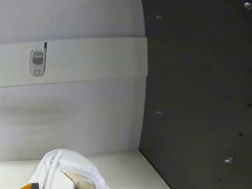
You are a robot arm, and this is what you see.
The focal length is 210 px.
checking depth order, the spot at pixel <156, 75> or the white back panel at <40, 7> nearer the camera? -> the white back panel at <40, 7>
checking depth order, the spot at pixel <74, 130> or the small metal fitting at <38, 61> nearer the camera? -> the small metal fitting at <38, 61>
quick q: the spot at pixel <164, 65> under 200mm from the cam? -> nope
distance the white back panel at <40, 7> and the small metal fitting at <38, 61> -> 97mm
